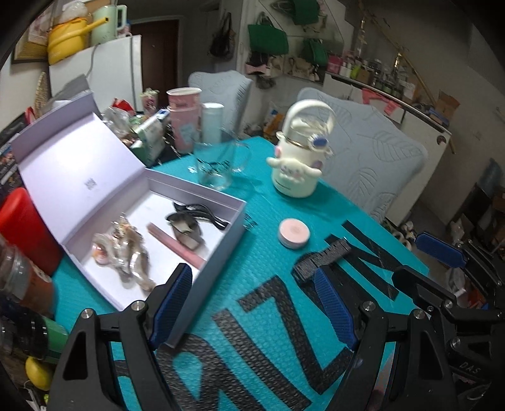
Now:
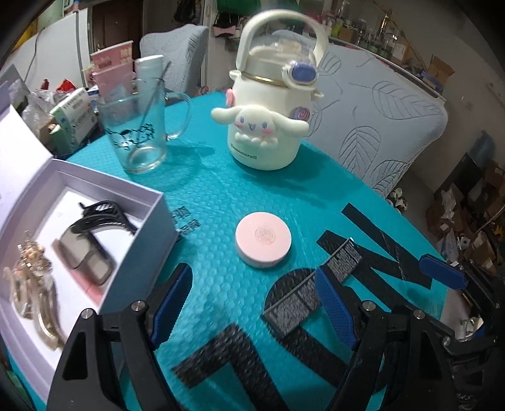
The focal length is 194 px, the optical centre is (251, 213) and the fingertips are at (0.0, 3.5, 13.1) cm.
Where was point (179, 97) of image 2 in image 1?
[244, 145]
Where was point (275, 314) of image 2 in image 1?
[300, 267]
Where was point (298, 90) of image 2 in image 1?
[316, 151]
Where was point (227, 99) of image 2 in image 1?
[276, 152]
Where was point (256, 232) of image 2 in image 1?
[290, 227]
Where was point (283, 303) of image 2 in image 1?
[304, 263]
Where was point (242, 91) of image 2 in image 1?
[285, 149]
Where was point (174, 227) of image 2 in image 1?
[242, 223]
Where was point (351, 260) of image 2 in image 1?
[343, 248]
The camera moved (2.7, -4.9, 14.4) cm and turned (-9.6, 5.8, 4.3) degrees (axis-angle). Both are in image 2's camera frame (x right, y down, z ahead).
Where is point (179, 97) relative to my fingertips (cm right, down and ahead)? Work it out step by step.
In image 1: (244, 145)
Lens distortion: too large to triangulate
Estimated depth ≈ 19.9 cm
Right of the camera ≈ -9.1 cm
Down from the camera ≈ -14.6 cm
Offset = (right, down, depth) − fingertips = (-9.1, -14.6, 19.9) − (0.0, 3.5, 13.1) = (-9.1, -18.1, 6.8) cm
Between the fingers? no
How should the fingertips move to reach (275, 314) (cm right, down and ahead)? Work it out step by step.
In image 1: (300, 267)
Lens distortion: too large to triangulate
Estimated depth ≈ 13.2 cm
Right of the camera ≈ 1.8 cm
Down from the camera ≈ 7.6 cm
Offset = (right, down, depth) − fingertips = (1.8, 7.6, 13.2) − (0.0, 3.5, 13.1) = (1.8, 4.1, 0.1) cm
Between the fingers? no
